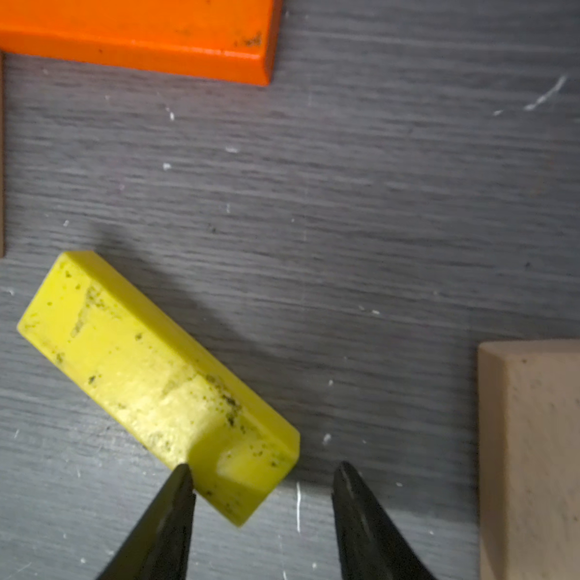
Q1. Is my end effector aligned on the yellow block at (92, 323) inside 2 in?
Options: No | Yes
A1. No

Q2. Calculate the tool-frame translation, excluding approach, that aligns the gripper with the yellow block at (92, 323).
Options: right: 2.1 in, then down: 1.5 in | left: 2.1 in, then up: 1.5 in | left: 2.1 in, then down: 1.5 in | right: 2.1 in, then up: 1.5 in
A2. left: 2.1 in, then up: 1.5 in

